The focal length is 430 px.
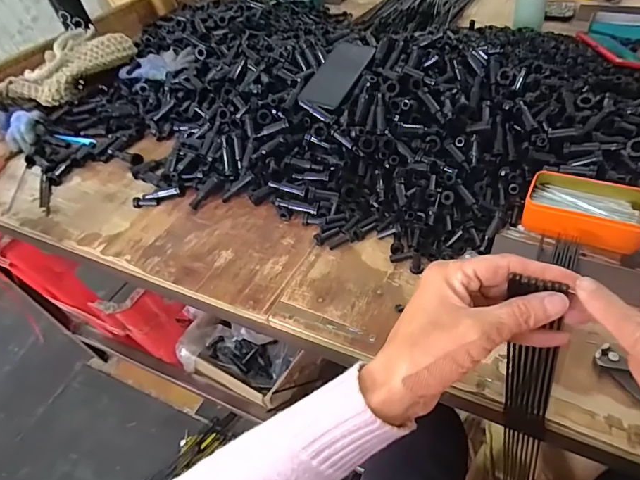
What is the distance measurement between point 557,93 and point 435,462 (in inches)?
21.04

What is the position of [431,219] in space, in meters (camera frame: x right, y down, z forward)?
(0.151, -0.027, 0.562)

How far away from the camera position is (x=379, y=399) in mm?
251

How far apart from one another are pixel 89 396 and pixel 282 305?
1.102 meters

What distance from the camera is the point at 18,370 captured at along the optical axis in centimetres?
145.5

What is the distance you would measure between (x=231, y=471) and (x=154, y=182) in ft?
1.870

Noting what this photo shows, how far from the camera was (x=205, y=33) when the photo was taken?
3.199 ft

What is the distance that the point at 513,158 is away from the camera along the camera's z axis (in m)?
0.608

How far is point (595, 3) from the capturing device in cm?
93.7

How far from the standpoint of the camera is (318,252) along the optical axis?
1.948ft

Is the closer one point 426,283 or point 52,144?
point 426,283

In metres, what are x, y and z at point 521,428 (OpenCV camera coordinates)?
(0.204, 0.191, 0.418)

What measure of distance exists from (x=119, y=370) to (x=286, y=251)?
3.395 feet

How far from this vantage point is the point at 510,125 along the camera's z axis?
24.54 inches

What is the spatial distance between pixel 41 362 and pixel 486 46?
1572 mm

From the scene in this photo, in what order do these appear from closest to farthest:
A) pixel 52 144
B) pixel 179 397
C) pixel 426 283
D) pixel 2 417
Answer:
pixel 426 283
pixel 52 144
pixel 179 397
pixel 2 417

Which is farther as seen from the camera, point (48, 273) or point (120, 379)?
point (120, 379)

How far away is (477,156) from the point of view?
59.7 centimetres

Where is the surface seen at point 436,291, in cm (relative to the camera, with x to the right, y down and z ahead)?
(7.4, 3.3, 26.7)

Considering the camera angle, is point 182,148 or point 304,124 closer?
point 304,124

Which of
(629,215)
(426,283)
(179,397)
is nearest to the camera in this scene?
(426,283)

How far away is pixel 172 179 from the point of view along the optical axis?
0.722 meters

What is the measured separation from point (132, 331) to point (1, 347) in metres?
0.755
